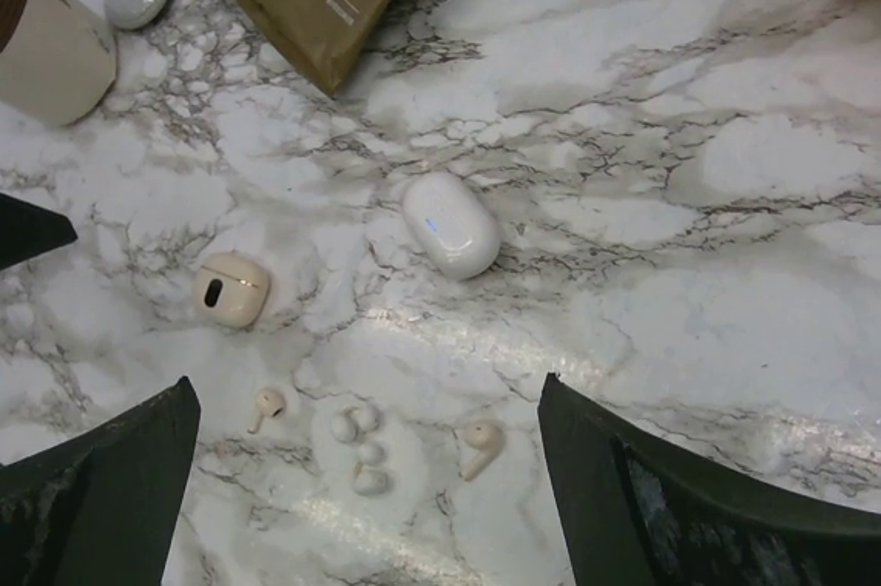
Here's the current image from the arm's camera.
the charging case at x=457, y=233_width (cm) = 3.9
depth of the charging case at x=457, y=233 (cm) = 32.0
